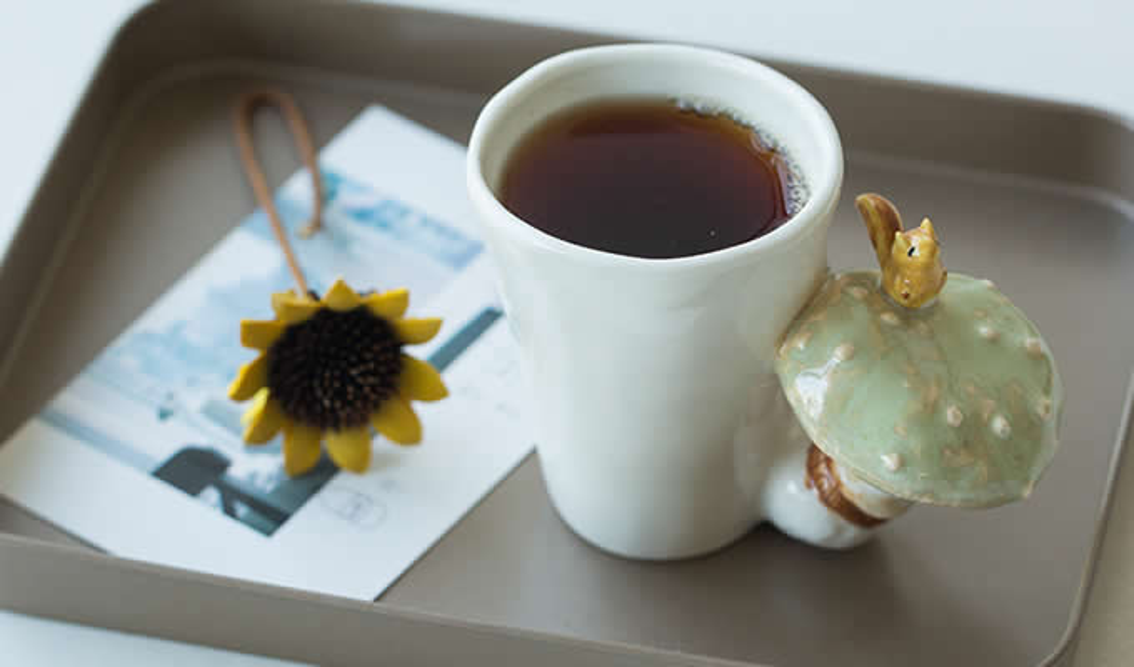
Input: In the real world, how wide is the green mushroom cap located at (926, 389)? Reply in plain English.
Output: I'd say 0.066 meters.
Input: Quick one: depth of the white ceramic mug located at (657, 320)? Reply in plain English.
Output: The depth is 0.444 meters.
Input: How much is the width of the sunflower decoration located at (326, 347)? Reply in plain English.
Output: My estimate is 0.058 meters.
Input: how long is the mug rim located at (672, 50) actually, not in the image
Reply in plain English.
Output: It measures roughly 0.085 meters.
Input: Report the point-to-point distance between the mug rim located at (672, 50) and the sunflower decoration located at (326, 347). Reply in plain English.
Output: About 0.123 meters apart.
Input: How far does the camera sit from the sunflower decoration located at (326, 347)? Reply in plain English.
Output: Roughly 0.524 meters from the viewpoint.
